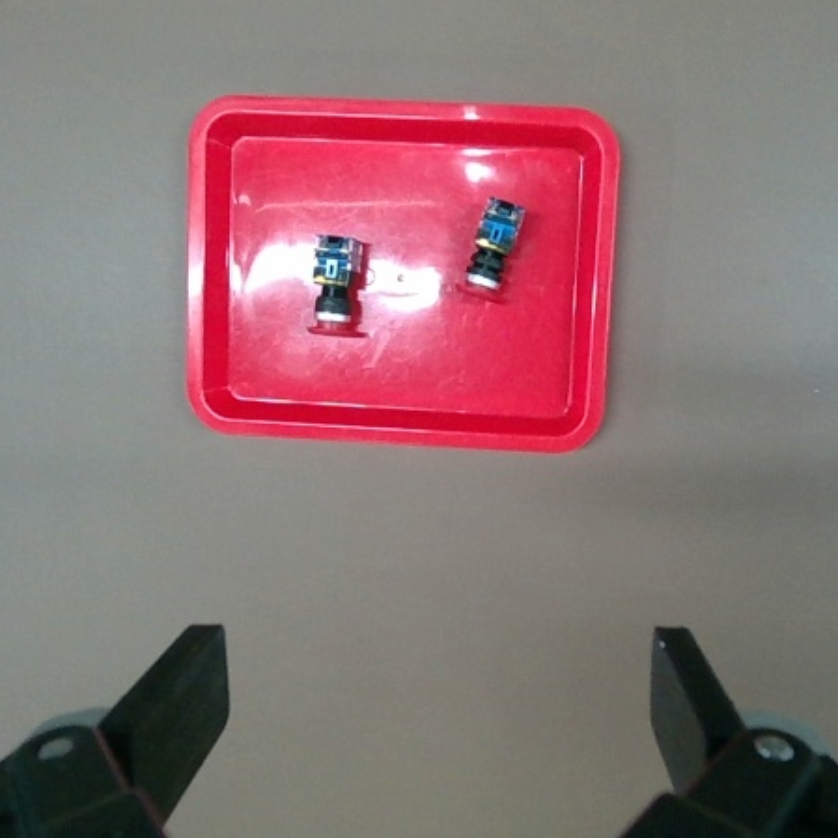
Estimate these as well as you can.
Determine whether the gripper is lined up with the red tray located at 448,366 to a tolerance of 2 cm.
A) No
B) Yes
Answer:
A
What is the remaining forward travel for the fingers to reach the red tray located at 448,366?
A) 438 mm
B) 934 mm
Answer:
A
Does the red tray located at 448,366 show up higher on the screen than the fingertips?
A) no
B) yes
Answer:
B
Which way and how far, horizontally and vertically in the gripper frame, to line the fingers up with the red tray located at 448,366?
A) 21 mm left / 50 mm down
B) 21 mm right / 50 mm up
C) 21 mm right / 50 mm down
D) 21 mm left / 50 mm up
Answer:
D
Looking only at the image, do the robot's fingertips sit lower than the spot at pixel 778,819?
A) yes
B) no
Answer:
B
